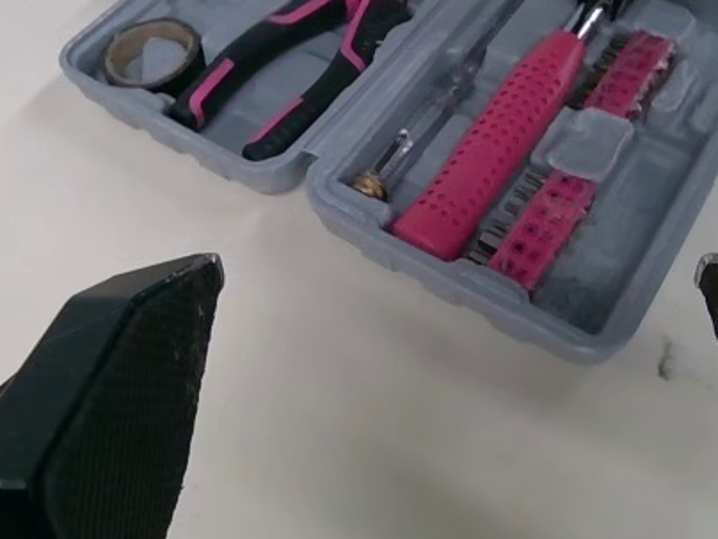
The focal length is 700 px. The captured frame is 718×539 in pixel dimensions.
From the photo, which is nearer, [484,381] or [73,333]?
[73,333]

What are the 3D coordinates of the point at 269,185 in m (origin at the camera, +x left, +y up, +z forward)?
(0.032, 0.031, 0.261)

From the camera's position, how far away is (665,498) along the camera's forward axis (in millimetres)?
197

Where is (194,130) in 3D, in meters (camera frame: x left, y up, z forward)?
(0.064, 0.055, 0.277)

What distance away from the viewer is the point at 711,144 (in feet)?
0.780

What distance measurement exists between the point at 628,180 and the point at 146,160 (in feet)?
0.606

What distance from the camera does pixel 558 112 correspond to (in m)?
0.257

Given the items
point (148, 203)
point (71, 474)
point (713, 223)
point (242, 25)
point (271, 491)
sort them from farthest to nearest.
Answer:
1. point (242, 25)
2. point (148, 203)
3. point (713, 223)
4. point (271, 491)
5. point (71, 474)

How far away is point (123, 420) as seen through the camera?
0.072 m

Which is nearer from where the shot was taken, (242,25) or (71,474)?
(71,474)

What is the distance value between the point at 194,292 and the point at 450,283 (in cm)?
14.0

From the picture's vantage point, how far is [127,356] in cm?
7.2

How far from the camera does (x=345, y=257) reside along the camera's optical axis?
0.813 feet

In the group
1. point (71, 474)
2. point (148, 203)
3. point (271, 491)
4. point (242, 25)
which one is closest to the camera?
point (71, 474)

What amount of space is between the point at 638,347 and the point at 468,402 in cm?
5.8

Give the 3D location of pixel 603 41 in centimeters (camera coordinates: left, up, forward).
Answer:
(-10.1, 9.4, 27.4)

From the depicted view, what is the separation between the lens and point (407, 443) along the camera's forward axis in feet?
0.701

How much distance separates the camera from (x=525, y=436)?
210 millimetres

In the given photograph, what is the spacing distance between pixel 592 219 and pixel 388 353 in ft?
0.278

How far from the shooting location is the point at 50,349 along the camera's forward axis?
0.071 metres

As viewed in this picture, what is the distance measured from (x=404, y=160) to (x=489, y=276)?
0.061 m

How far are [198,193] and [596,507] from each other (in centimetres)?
17.6

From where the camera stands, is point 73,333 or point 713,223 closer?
point 73,333
